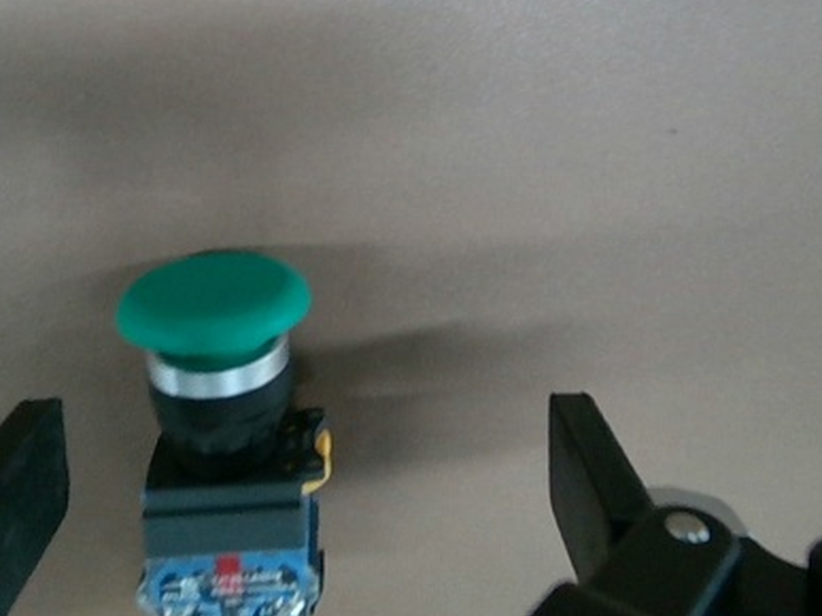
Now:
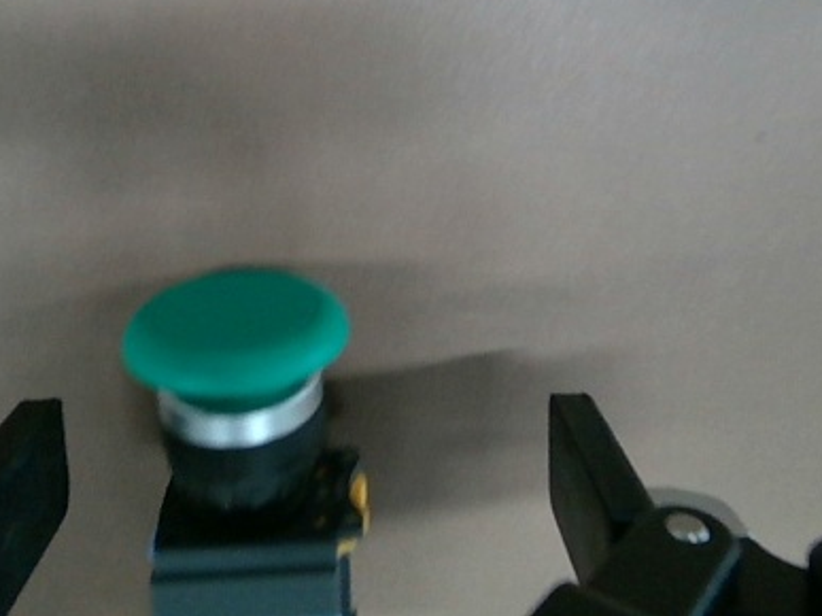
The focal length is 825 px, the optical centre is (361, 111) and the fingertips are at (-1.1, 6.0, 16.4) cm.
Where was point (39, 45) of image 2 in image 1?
[41, 60]
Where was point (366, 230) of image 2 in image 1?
[330, 216]
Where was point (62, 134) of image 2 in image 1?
[62, 138]
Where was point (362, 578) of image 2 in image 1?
[331, 524]
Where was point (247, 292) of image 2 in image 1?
[222, 270]
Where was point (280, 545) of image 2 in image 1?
[253, 485]
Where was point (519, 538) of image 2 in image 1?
[472, 490]
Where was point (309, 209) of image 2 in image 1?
[278, 198]
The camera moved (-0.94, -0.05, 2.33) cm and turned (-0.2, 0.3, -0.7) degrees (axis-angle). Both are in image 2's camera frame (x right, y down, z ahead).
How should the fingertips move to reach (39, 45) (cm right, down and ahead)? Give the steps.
Match in image 1: (41, 60)
Lens distortion: small
With the camera's turn undone = (41, 60) rotated by (0.2, -0.3, 0.7) degrees = (37, 53)
Disparity in y = 53 - 45 = 8 px, too small to triangulate
Depth ≈ 15.1 cm
Right of the camera = (x - centre x) · depth / focal length = (39 - 361) · 15.1 / 825 = -5.9 cm
Down from the camera = (y - centre y) · depth / focal length = (45 - 111) · 15.1 / 825 = -1.2 cm
From the fingertips = (right, down, depth) - fingertips = (-5.9, -1.2, 15.1) - (-1.1, 6.0, 16.4) = (-4.8, -7.2, -1.3) cm
Between the fingers? no
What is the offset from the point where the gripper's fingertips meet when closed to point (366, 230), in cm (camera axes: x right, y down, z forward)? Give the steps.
Match in image 1: (330, 216)
Lens distortion: small
With the camera's turn undone = (330, 216) rotated by (0.2, -0.3, 0.7) degrees = (324, 213)
Disparity in x = 324 - 366 = -42 px
Pixels from centre = 324 - 361 = -37 px
Depth = (focal length · move right - pixels from centre · move ahead) / disparity = (825 · (-0.94) - (-37) · 2.33) / (-42) = (-775.5 - (-86.21)) / (-42) = -689.29 / (-42) = 16.4 cm
Right of the camera = (x - centre x) · depth / focal length = (366 - 361) · 16.4 / 825 = 0.1 cm
Down from the camera = (y - centre y) · depth / focal length = (230 - 111) · 16.4 / 825 = 2.4 cm
From the fingertips = (right, down, depth) - fingertips = (0.1, 2.4, 16.4) - (-1.1, 6.0, 16.4) = (1.2, -3.6, 0.0) cm
Between the fingers? no
